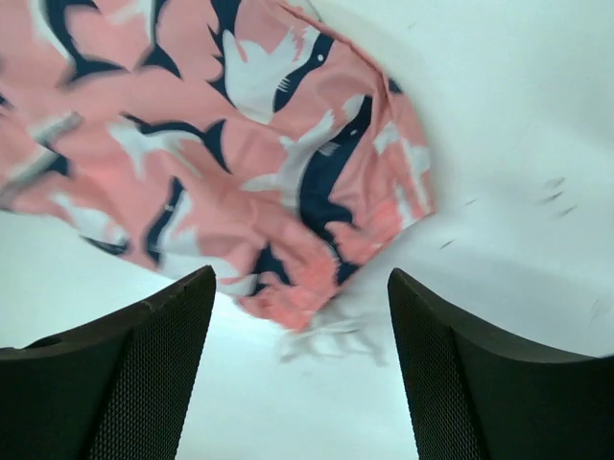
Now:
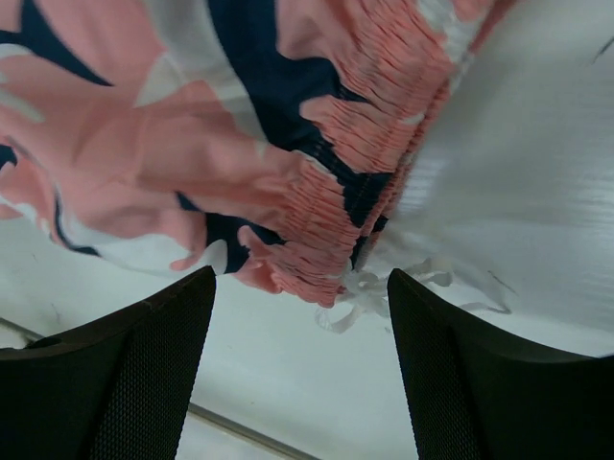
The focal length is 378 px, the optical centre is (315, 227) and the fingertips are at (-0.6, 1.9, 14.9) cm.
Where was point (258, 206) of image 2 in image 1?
[294, 261]
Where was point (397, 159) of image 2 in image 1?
[364, 261]
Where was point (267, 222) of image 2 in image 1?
[294, 271]
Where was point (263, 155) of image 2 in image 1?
[309, 237]
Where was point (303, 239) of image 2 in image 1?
[307, 285]
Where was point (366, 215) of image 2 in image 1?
[343, 281]
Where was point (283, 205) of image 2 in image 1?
[305, 265]
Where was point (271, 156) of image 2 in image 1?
[313, 239]
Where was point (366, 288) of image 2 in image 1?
[322, 326]
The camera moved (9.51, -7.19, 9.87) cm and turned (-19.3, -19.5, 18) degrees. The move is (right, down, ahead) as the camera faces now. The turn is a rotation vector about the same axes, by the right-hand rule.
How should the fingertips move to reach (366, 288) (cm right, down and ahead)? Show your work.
In image 1: (322, 326)
Lens distortion: small
Without the rotation = (322, 326) rotated by (19.3, 19.5, -18) degrees = (466, 171)
Disparity in y = 171 - 288 = -117 px
Pixels from centre = 171 - 227 = -56 px
Depth = (focal length × move down - pixels from centre × move ahead) / disparity = (378 × (-7.19) - (-56) × 9.87) / (-117) = (-2717.82 - (-552.72)) / (-117) = -2165.1 / (-117) = 18.5 cm
Right of the camera = (x - centre x) × depth / focal length = (366 - 315) × 18.5 / 378 = 2.5 cm
Down from the camera = (y - centre y) × depth / focal length = (288 - 227) × 18.5 / 378 = 3.0 cm
From the fingertips = (right, down, depth) - fingertips = (2.5, 3.0, 18.5) - (-0.6, 1.9, 14.9) = (3.1, 1.1, 3.6) cm
Is that point where the fingertips would close? no
